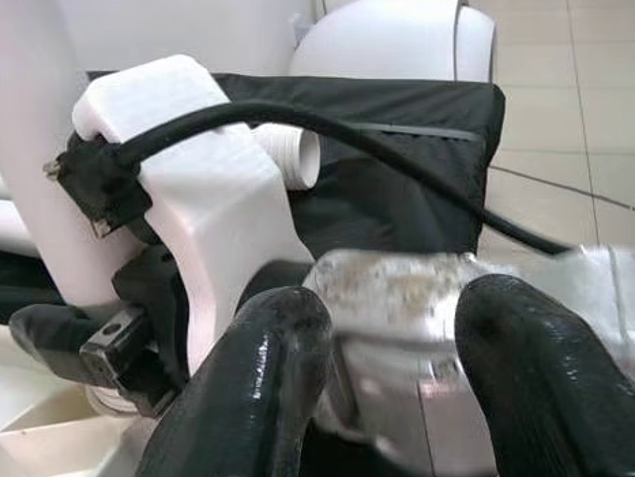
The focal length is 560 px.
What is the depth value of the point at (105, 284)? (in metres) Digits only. 0.191
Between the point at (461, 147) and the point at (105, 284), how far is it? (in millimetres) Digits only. 297
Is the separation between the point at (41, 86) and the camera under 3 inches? Nope.
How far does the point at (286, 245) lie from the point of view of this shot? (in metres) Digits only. 0.196
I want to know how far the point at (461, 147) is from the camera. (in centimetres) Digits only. 41.3
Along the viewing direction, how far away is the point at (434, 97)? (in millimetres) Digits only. 478
